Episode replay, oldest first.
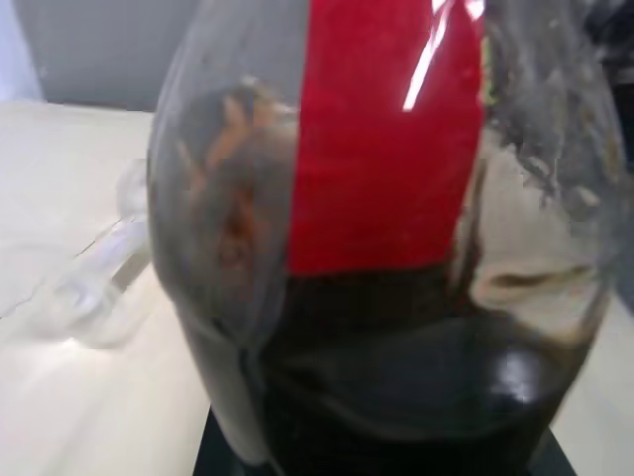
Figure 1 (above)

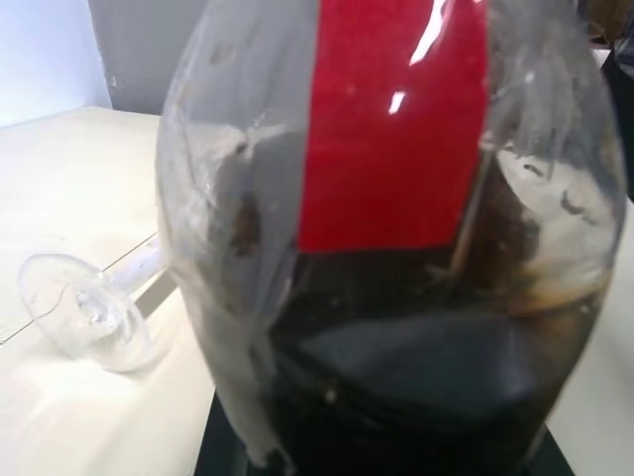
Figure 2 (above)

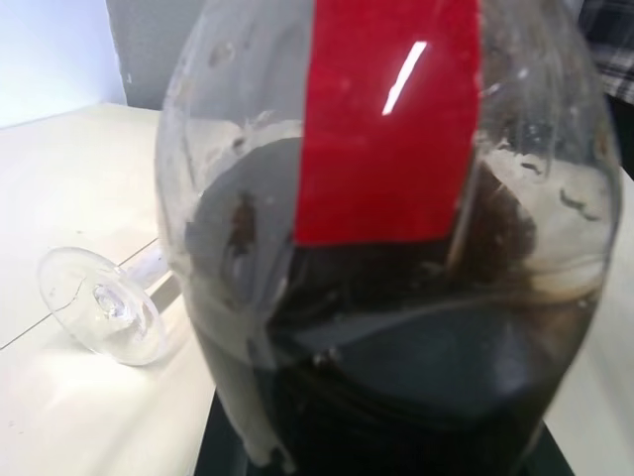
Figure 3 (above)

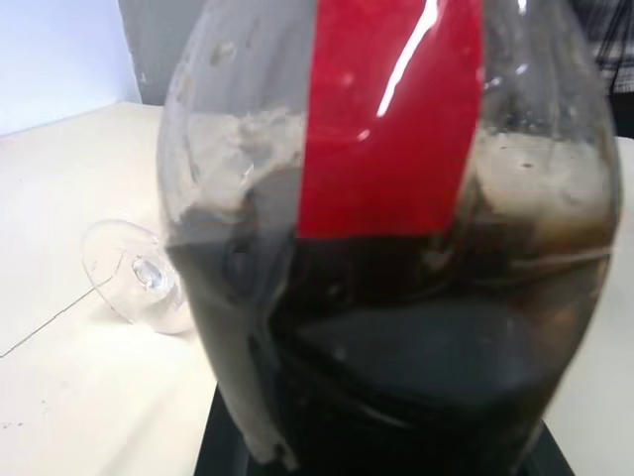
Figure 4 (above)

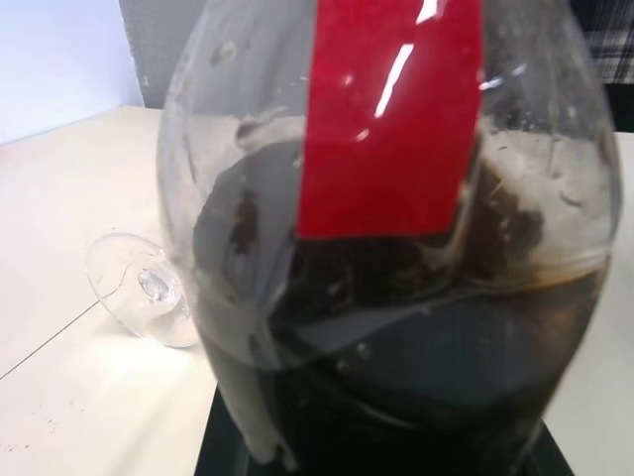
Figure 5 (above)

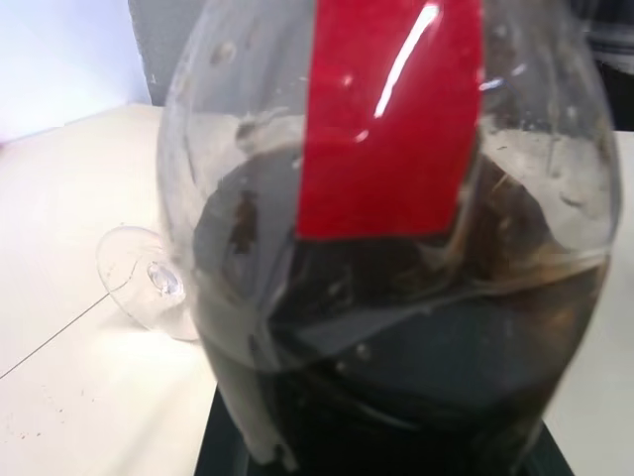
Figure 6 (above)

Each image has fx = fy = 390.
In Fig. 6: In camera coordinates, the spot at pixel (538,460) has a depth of 6.8 cm.
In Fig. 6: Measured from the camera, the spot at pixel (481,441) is 7.5 cm away.
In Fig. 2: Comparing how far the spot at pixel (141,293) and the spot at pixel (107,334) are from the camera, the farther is the spot at pixel (141,293).
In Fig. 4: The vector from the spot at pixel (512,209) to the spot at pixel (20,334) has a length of 26.2 cm.
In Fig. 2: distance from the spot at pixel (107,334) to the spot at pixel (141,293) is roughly 4.6 cm
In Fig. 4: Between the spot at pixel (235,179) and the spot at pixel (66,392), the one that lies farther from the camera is the spot at pixel (66,392).
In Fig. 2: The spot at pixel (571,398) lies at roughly 19.5 cm from the camera.
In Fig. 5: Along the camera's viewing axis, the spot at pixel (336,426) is 8.0 cm out.
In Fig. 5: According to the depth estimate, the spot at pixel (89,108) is 65.4 cm from the camera.
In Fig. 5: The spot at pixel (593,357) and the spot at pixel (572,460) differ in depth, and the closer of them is the spot at pixel (572,460).
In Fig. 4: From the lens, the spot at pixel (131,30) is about 67.5 cm away.
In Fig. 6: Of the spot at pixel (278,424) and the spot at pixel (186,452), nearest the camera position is the spot at pixel (278,424).
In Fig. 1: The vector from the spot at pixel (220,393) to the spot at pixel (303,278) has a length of 3.7 cm.
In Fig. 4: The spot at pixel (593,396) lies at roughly 19.1 cm from the camera.
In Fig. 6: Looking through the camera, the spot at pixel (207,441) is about 6.9 cm away.
